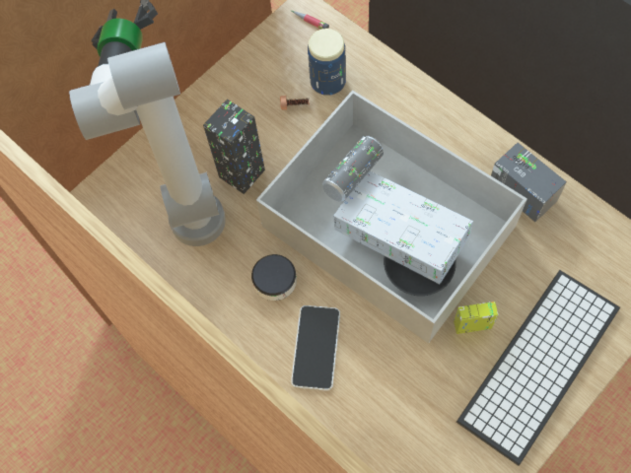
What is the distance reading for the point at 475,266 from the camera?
1.53 m

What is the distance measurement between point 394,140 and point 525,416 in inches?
23.29

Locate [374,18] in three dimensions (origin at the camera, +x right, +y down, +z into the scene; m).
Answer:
(0.159, -0.591, 2.336)

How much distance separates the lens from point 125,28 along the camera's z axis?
4.881ft

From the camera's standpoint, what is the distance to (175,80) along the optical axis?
132.1cm

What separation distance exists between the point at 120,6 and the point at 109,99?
45.2 cm

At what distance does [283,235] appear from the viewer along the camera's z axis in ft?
5.47

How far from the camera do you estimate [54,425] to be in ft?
8.27

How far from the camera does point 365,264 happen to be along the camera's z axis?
1.67m

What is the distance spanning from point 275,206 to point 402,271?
280mm

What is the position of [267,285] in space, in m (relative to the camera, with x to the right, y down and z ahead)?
(-0.090, 0.092, 1.628)

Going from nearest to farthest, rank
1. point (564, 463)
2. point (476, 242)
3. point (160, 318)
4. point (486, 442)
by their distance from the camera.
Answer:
point (160, 318) < point (486, 442) < point (476, 242) < point (564, 463)

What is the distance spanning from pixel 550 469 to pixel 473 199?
106.7 centimetres

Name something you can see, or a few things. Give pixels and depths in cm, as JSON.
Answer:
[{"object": "marker", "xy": [312, 20], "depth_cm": 189.7}]

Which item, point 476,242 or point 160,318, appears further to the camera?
point 476,242

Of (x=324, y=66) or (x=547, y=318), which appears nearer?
(x=547, y=318)

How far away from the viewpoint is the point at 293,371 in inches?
62.41

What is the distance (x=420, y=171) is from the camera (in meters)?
1.75
